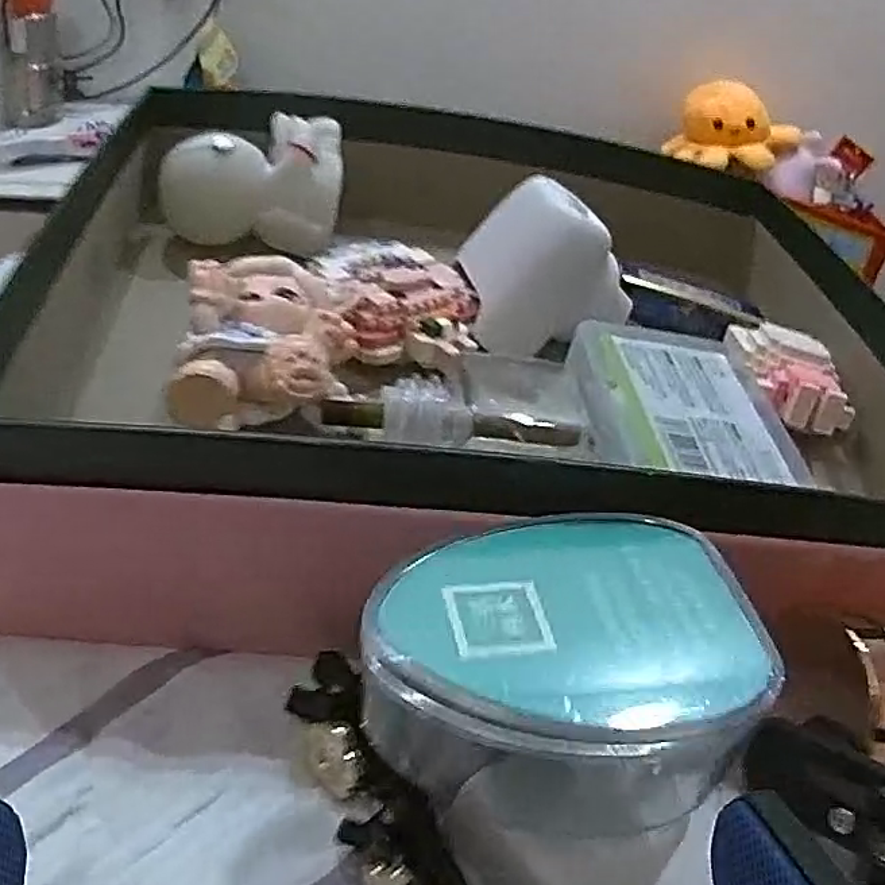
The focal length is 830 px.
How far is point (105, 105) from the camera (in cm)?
116.6
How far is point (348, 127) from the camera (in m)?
0.308
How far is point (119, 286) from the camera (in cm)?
27.5
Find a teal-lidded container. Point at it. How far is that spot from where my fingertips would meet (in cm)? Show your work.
Where the fingertips would meet: pixel (359, 775), depth ≈ 13.1 cm
Teal-lidded container: pixel (594, 667), depth ≈ 12.4 cm
Forward = object depth - fingertip depth = 12.4 - 13.1 = -0.7 cm
Right of the fingertips ≈ 3.6 cm
Down from the fingertips ≈ -1.8 cm
Straight-line distance = √(forward² + right² + down²) = √((-0.7)² + 3.6² + (-1.8)²) = 4.1 cm
